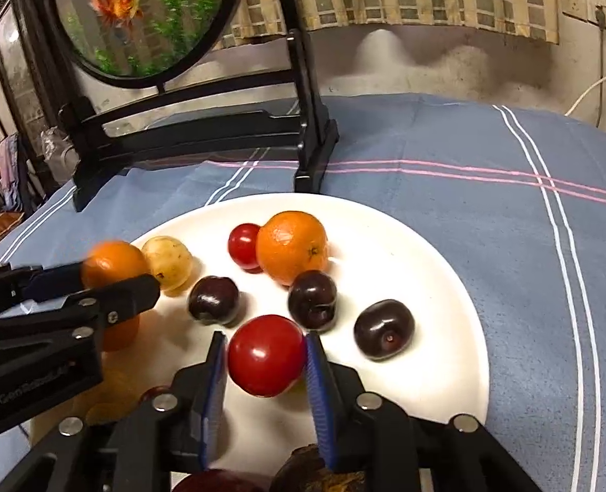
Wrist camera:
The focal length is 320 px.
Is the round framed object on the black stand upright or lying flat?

It is standing upright.

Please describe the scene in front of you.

A white plate holding small round fruits in red, orange, yellow and dark purple sits on a blue cloth with white and pink stripes. Black gripper parts reach in from the left and bottom edges, with a shiny red fruit between the two fingers at the bottom. Behind the plate is a round framed piece on a black stand, with a patterned curtain and a pale wall beyond.

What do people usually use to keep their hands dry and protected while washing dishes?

Rubber gloves

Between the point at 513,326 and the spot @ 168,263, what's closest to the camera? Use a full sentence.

Between the point at 513,326 and the spot @ 168,263, the one more in the foreground is the point at 513,326.

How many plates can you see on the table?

There is one plate on the table.

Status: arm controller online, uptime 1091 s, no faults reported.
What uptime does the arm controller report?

1091 s

